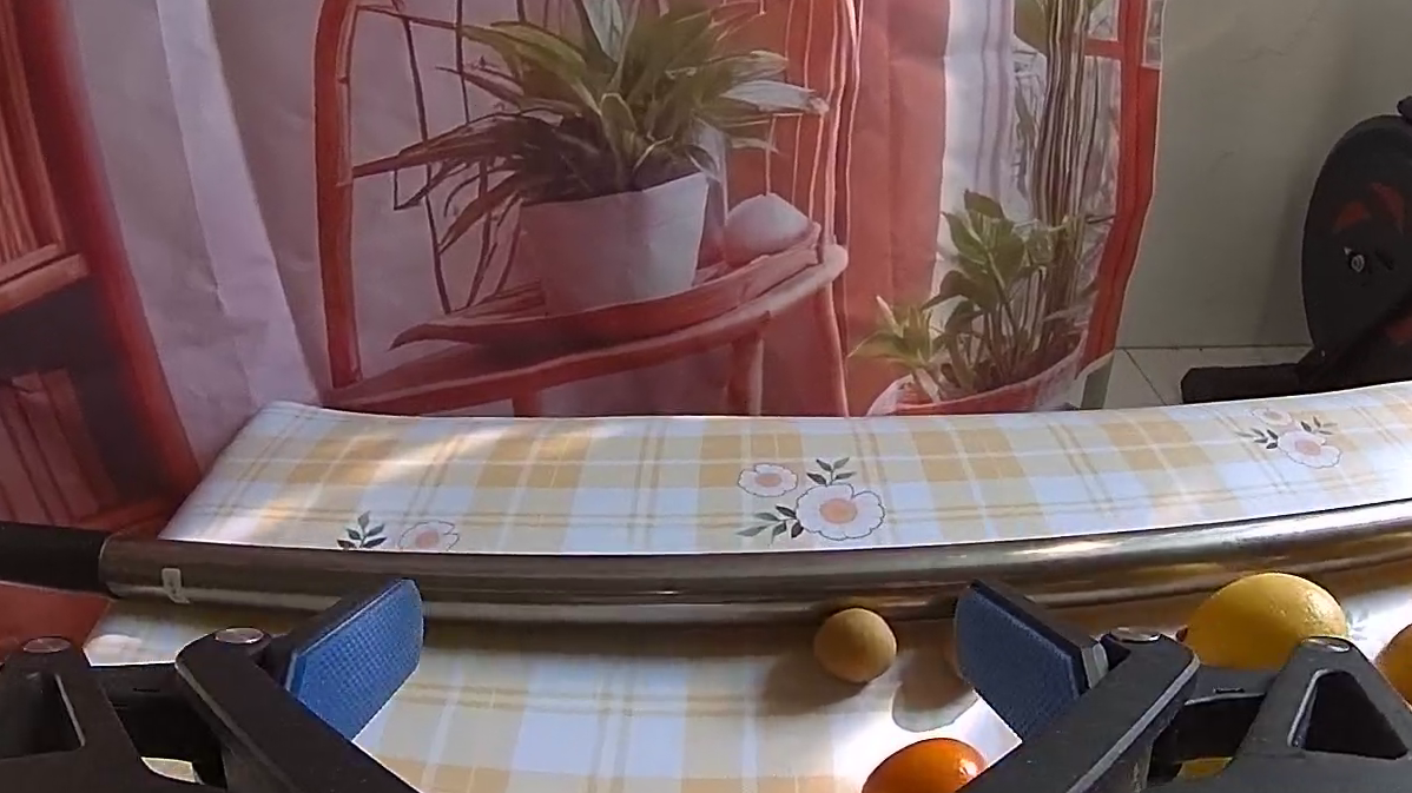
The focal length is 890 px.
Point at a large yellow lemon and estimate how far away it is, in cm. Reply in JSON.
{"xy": [1255, 618], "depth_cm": 23.8}
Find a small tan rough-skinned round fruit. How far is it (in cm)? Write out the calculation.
Location: (856, 645)
Opposite edges: (829, 671), (882, 618)
Size in the image = sqrt((882 - 829)**2 + (671 - 618)**2) = 75 px
Actual size ~ 2.6 cm
Distance = focal length * actual size / size in the image = 890 * 2.6 / 75 = 30.9 cm
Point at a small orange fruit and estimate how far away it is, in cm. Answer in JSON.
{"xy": [909, 782], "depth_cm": 22.3}
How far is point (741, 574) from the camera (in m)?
0.310
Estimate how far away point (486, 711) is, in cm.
28.9
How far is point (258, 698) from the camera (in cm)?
8.2
